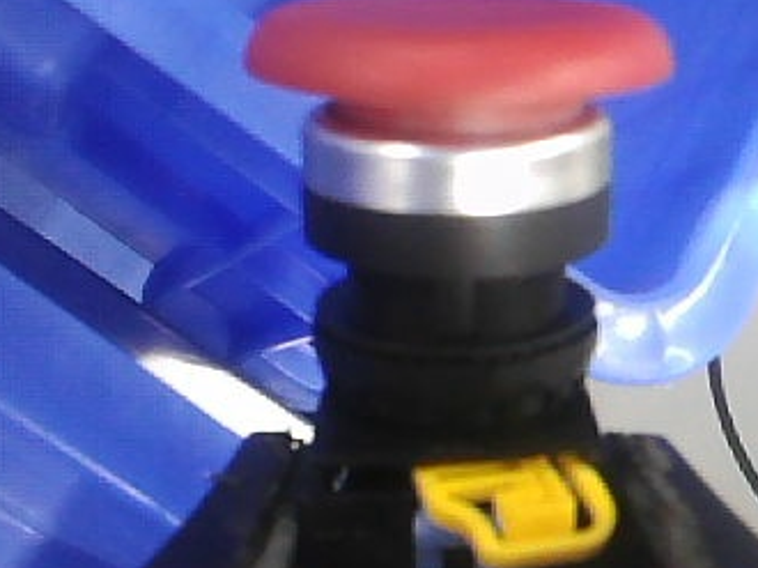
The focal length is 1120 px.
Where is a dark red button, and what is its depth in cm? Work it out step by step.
Pixel: (419, 65)
Opposite edges: (249, 68), (671, 68)
Size in the image = 671 − 249 = 422 px
Physical size ≈ 3.9 cm
Depth = focal length × physical size / size in the image = 1120 × 3.9 / 422 = 10.4 cm
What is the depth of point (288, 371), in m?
0.302
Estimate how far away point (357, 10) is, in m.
0.106
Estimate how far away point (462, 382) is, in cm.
10.6
